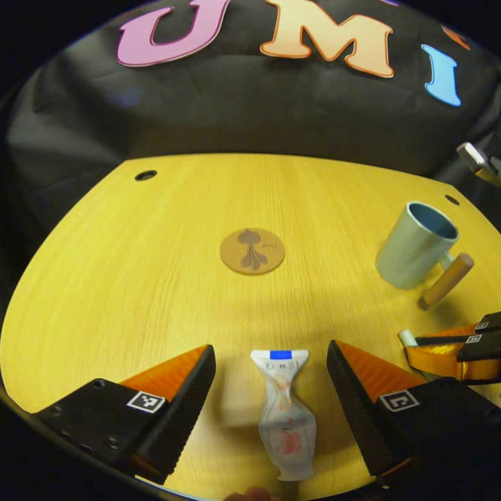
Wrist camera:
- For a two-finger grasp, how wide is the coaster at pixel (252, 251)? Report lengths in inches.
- roughly 3.2 in
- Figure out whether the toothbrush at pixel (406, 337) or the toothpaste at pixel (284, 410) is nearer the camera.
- the toothpaste
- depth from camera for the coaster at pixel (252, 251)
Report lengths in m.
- roughly 0.277 m
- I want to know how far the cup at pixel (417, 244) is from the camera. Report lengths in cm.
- roughly 20.1 cm
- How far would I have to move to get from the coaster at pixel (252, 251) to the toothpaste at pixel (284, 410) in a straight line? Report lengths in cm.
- roughly 20.6 cm
